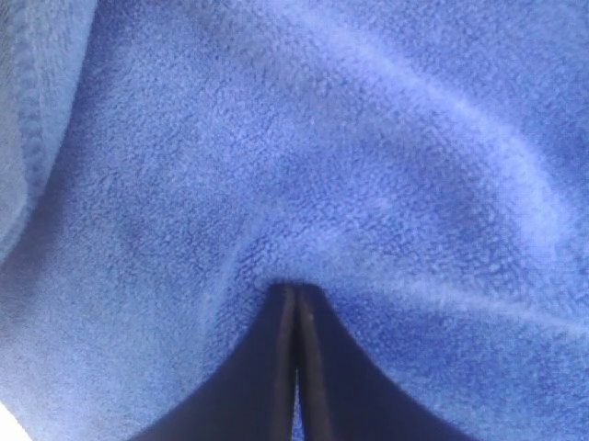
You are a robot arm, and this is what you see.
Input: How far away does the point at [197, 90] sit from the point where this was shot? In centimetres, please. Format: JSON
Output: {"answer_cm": 11.2}
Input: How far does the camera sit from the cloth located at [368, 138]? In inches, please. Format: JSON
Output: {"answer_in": 4.1}
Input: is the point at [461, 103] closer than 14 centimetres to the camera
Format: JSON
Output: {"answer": true}
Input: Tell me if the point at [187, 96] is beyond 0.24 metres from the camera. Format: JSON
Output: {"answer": false}
